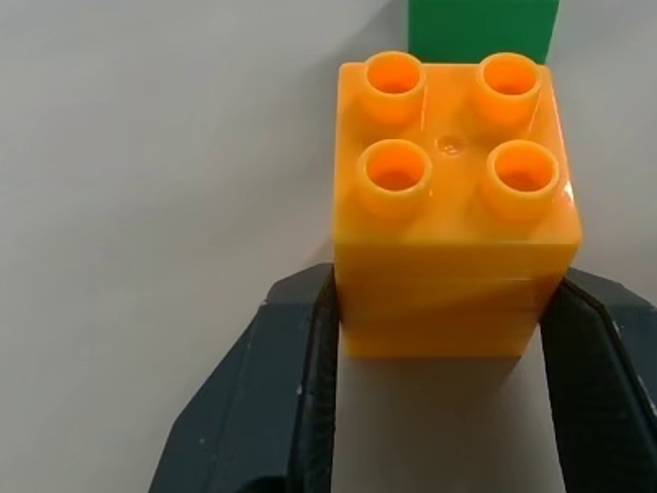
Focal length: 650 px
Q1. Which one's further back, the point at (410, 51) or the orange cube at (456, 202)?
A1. Comparing the point at (410, 51) with the orange cube at (456, 202), the object at greater depth is the point at (410, 51).

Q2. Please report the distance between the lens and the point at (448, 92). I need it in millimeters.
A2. The range from the camera to the point at (448, 92) is 97 mm.

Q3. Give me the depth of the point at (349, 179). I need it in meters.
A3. Relative to the camera, the point at (349, 179) sits at a depth of 0.089 m.

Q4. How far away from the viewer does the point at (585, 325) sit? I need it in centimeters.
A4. Along the camera's viewing axis, the point at (585, 325) is 8.0 cm out.

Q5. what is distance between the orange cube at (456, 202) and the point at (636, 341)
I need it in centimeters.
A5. Going straight from the orange cube at (456, 202) to the point at (636, 341) covers 2.9 cm.

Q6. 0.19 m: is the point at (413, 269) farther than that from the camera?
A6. nope

